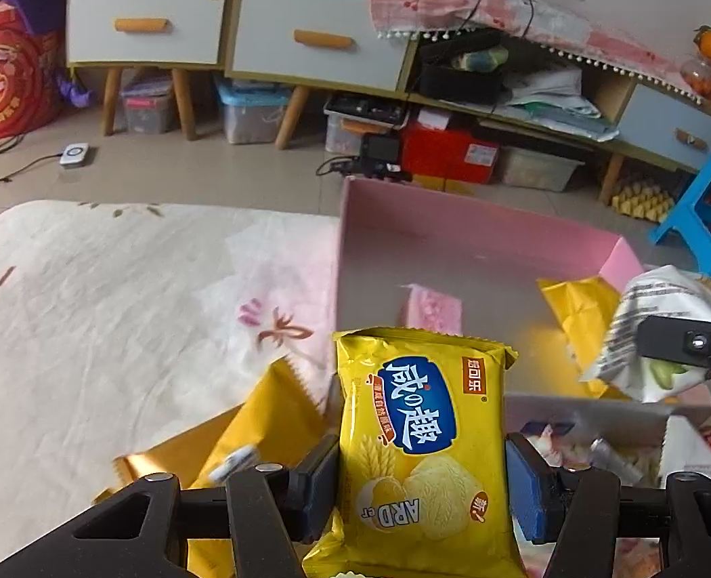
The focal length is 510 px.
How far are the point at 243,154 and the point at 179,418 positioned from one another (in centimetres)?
95.8

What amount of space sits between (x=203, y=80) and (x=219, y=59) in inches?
5.11

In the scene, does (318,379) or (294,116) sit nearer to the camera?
(318,379)

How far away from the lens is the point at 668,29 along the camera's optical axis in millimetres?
1124

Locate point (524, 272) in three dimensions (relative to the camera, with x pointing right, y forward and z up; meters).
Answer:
(0.140, 0.404, 0.014)

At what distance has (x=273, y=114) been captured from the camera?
3.691 ft

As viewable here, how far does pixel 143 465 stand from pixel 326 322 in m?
0.150

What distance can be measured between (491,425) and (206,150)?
110.8 cm

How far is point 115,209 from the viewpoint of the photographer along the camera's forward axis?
38.2 centimetres

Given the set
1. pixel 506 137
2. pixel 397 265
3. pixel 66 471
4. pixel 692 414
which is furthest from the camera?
pixel 506 137

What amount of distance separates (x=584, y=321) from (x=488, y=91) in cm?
86.7

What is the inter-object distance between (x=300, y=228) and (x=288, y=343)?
0.123m

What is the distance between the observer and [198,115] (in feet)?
3.760

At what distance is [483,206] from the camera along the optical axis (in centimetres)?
39.4

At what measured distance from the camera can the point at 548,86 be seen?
1.069 metres

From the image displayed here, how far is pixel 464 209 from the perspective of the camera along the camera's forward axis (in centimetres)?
39.7

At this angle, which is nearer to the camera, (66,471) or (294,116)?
(66,471)

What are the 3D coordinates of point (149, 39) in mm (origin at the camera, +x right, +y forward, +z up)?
(-453, 921, 529)

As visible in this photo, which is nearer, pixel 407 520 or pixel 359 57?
pixel 407 520

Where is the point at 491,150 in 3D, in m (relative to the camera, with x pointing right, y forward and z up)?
(0.316, 1.149, 0.336)

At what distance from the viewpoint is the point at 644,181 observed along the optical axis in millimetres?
1314

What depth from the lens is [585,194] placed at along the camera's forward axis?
1303mm

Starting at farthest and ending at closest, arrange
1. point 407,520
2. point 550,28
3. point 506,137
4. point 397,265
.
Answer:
point 506,137 > point 550,28 > point 397,265 > point 407,520
